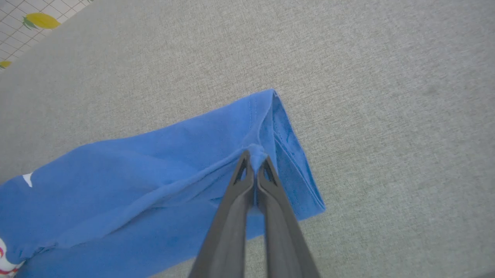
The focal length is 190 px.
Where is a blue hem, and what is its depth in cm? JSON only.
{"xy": [271, 127], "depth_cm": 12.6}
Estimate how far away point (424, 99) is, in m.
0.13
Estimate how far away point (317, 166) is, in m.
0.14
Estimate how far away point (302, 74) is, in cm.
15.5
